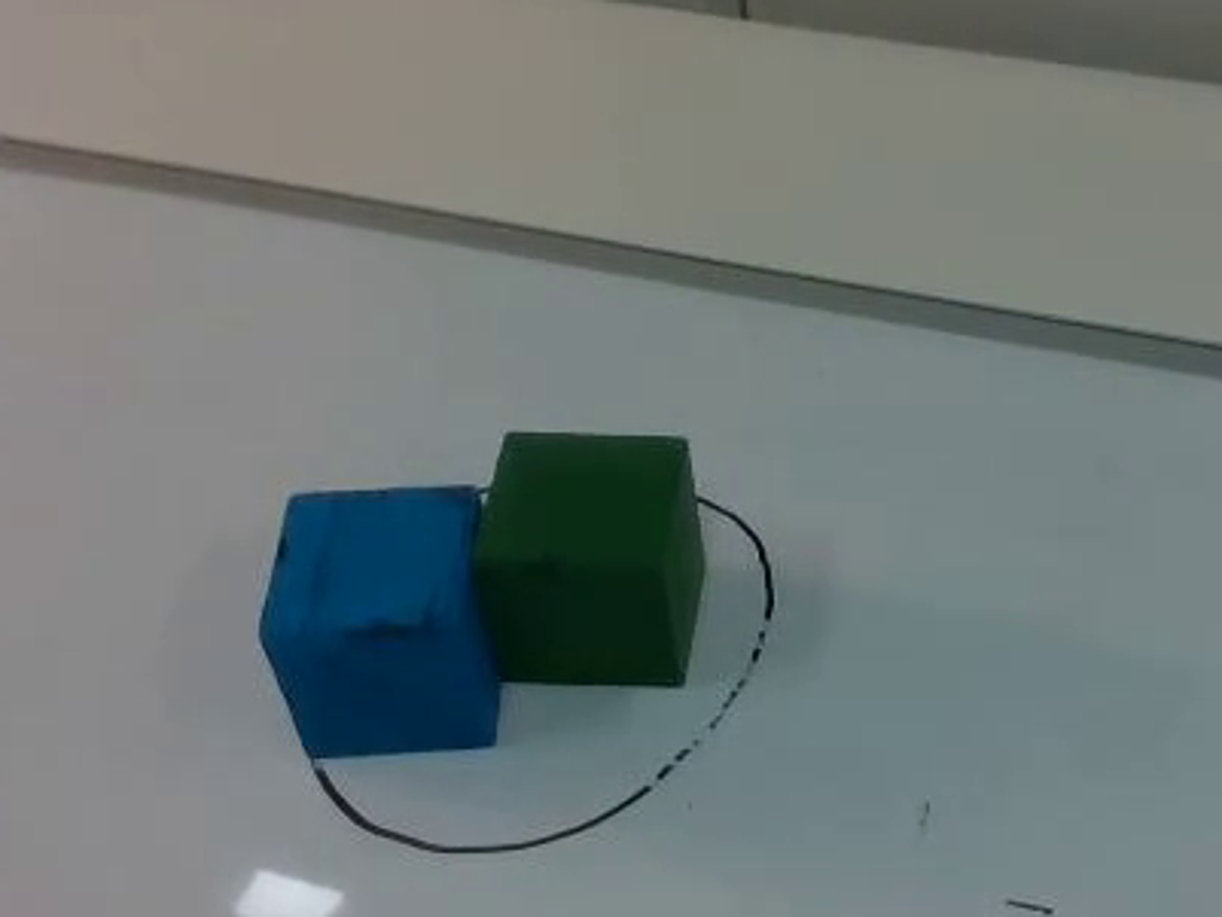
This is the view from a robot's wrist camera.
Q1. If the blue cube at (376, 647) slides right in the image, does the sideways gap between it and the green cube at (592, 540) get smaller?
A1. yes

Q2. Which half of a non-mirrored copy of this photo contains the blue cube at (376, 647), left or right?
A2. left

